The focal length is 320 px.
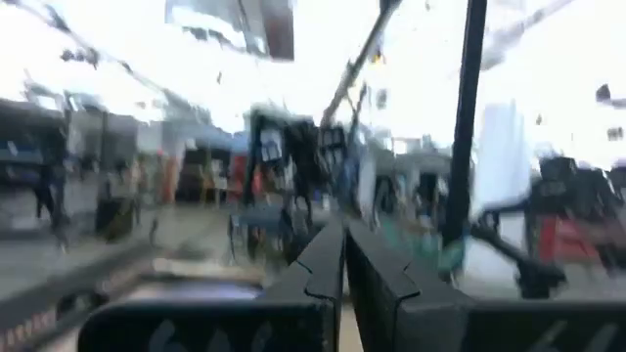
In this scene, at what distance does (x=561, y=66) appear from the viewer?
3.27 meters

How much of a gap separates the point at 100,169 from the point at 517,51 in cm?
521.9

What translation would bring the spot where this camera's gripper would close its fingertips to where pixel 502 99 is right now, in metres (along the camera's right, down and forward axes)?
(2.004, -0.883, 3.287)

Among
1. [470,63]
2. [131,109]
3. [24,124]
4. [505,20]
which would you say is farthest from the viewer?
[131,109]

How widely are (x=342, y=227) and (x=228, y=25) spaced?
4.30 meters

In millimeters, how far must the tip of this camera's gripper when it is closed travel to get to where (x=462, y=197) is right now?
737

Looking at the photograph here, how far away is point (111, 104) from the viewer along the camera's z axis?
4265 millimetres

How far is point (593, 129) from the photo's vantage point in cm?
336.5

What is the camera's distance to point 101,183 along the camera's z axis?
4.21 meters

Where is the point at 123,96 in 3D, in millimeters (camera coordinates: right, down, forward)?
(-2650, -1143, 4330)

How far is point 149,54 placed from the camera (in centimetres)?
415.7

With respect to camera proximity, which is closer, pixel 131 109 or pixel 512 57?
pixel 512 57

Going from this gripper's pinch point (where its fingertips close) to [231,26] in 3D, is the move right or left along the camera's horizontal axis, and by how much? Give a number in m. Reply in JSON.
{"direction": "left", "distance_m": 1.036}

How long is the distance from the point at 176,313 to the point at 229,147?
5.01 meters

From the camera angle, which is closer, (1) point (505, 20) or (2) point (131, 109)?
(1) point (505, 20)

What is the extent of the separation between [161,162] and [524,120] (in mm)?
4714

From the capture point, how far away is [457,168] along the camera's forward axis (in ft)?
2.51

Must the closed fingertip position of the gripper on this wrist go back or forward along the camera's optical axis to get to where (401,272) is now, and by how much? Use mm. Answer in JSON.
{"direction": "back", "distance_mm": 42}

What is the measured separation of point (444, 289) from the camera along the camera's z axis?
0.06 meters

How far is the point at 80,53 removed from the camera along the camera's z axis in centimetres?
399.1

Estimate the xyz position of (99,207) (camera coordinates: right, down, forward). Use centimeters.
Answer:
(-272.8, 36.1, 395.2)

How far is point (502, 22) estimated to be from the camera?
3.15m

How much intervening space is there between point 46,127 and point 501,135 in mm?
5357

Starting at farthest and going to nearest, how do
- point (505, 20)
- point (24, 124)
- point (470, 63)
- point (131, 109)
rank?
point (131, 109) → point (24, 124) → point (505, 20) → point (470, 63)

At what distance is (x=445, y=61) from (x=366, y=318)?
14.164 feet

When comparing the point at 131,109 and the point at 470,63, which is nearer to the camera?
the point at 470,63

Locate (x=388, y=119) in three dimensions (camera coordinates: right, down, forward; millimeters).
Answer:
(962, -784, 4182)
